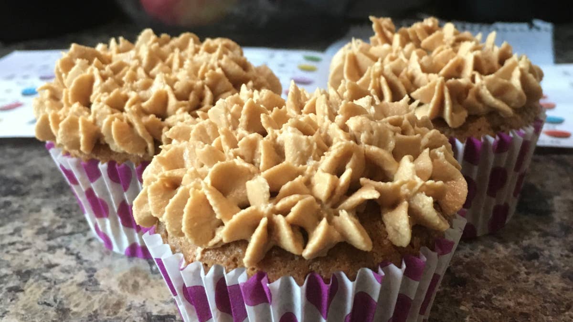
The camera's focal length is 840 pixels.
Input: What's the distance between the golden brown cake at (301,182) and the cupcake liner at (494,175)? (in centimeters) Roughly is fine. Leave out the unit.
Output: 9
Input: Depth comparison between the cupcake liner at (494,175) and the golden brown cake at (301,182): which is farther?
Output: cupcake liner
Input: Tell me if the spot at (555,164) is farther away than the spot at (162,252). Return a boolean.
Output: True
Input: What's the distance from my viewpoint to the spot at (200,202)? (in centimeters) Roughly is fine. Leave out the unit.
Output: 18
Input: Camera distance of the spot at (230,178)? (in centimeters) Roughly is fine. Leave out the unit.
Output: 18
